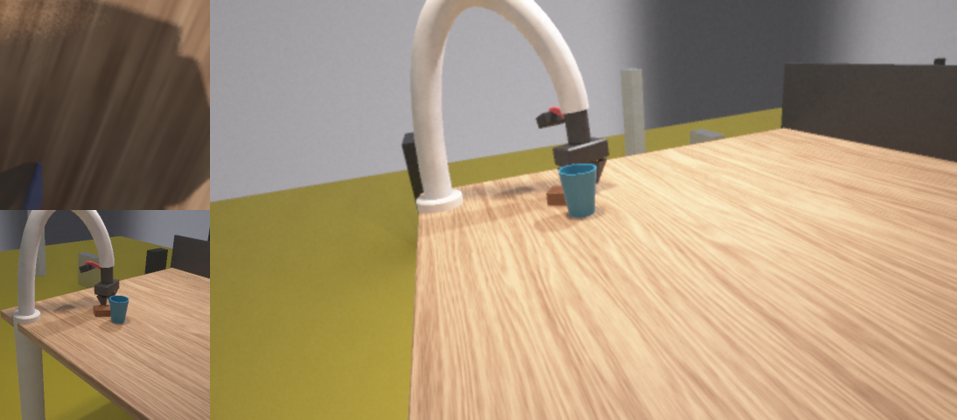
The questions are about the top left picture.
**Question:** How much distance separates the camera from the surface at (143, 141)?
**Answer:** 14.7 cm

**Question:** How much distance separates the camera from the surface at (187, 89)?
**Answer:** 14.0 cm

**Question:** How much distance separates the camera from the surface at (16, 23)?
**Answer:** 13.4 cm

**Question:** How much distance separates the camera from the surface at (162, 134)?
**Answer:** 14.6 cm

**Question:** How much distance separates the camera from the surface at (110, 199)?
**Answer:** 15.6 cm

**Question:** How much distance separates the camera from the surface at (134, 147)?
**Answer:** 14.8 cm

